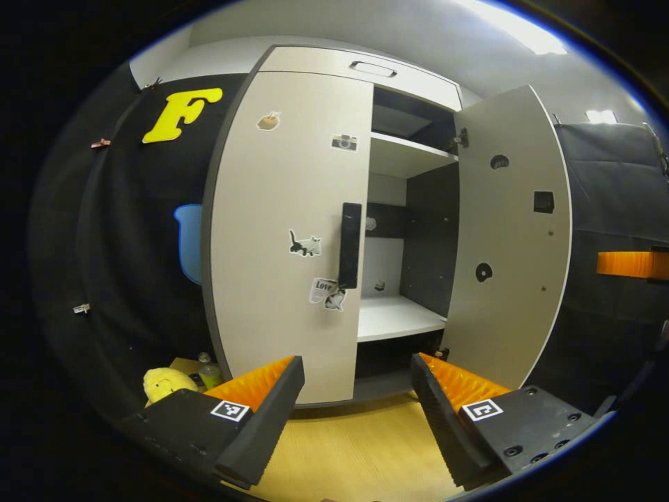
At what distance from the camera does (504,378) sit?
0.288m

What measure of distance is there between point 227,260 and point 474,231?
0.490 metres

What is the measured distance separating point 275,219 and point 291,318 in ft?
0.620

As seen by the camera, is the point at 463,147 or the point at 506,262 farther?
the point at 463,147

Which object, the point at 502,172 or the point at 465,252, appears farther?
the point at 465,252

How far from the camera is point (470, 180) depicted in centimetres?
41.4

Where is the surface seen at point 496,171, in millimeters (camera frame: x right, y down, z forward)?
(326, -188, 340)

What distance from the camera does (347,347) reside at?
38.9 cm

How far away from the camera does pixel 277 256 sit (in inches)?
13.69

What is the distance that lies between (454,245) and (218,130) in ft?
2.929

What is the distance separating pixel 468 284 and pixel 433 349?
271 mm

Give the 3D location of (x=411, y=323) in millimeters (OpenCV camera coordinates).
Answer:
(187, 203, 500)

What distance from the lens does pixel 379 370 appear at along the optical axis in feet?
1.921

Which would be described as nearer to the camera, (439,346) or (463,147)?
(463,147)

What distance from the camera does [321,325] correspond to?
37.4cm

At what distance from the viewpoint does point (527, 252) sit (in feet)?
0.946

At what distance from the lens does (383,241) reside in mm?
707

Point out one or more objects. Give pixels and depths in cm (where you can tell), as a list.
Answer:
- green bottle [210, 373]: 44.2 cm
- black vertical handle [350, 244]: 33.5 cm
- yellow plush toy [166, 382]
